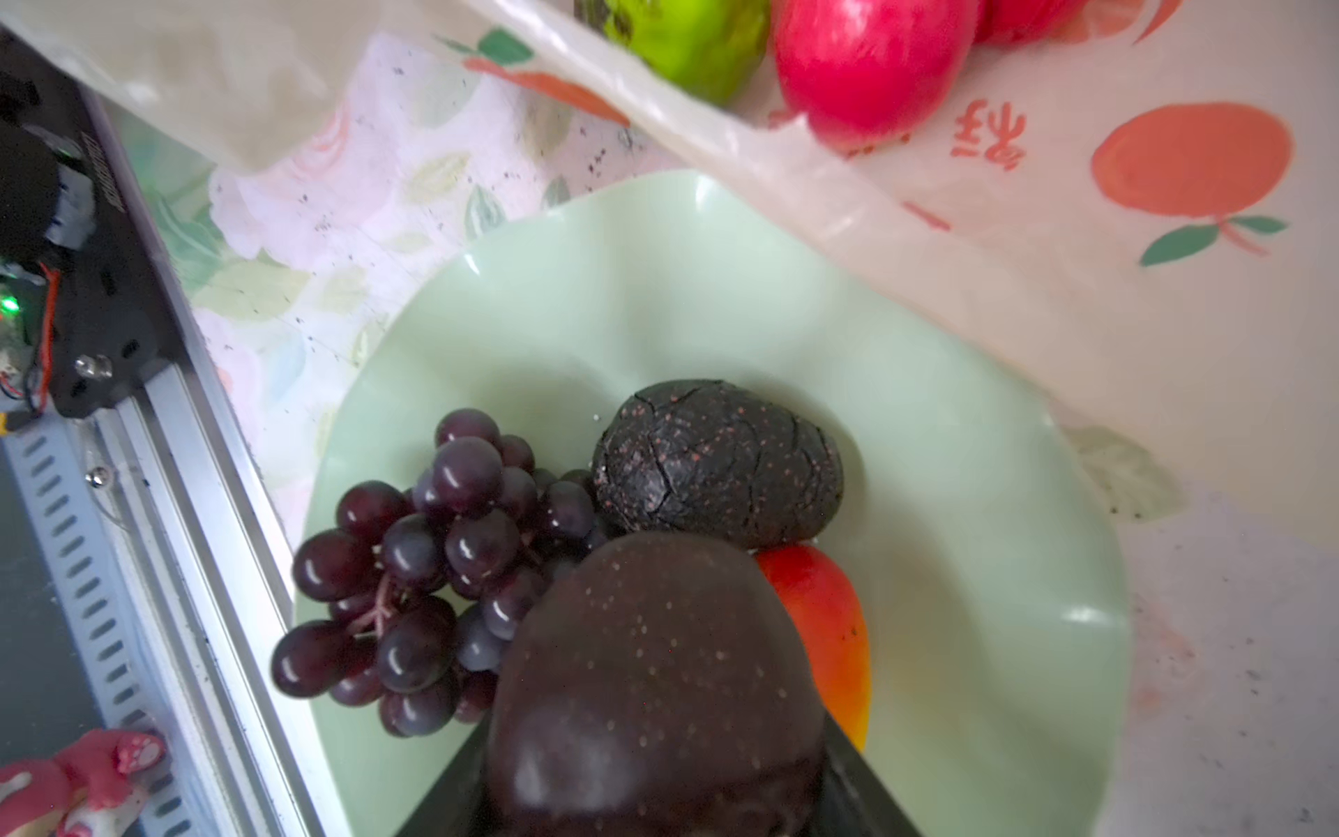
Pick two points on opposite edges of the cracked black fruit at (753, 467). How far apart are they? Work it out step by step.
True size: about 7.8 cm
Edges: (596, 445), (844, 480)
Size in the image = sqrt((844 - 596)^2 + (480 - 445)^2) = 250 px
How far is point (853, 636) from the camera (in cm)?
13.7
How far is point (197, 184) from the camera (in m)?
0.235
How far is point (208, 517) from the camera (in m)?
0.230
